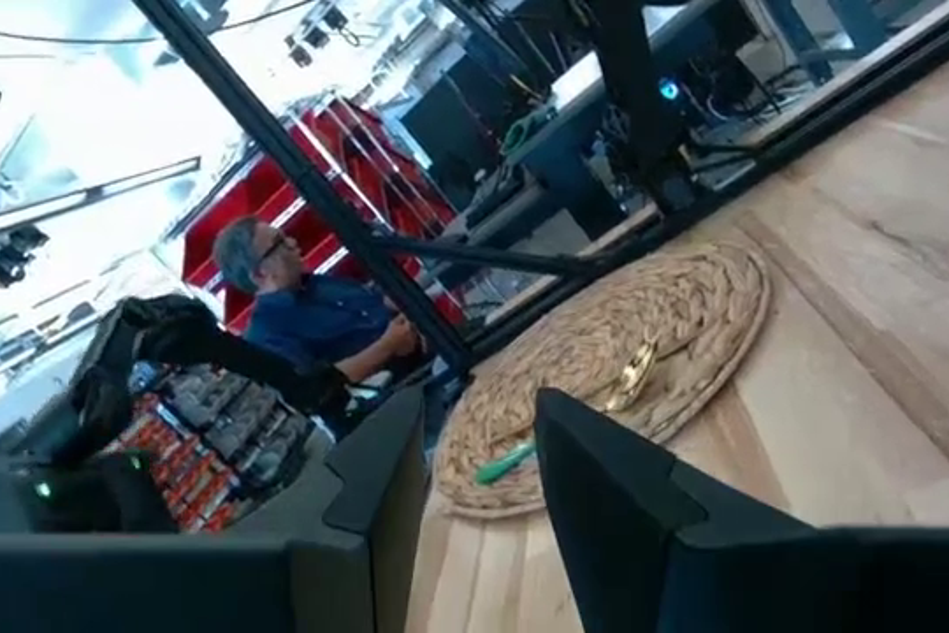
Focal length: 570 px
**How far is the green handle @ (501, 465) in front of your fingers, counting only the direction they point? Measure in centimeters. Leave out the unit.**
33.0

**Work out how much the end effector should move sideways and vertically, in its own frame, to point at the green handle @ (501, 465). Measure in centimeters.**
right 5.2 and down 24.4

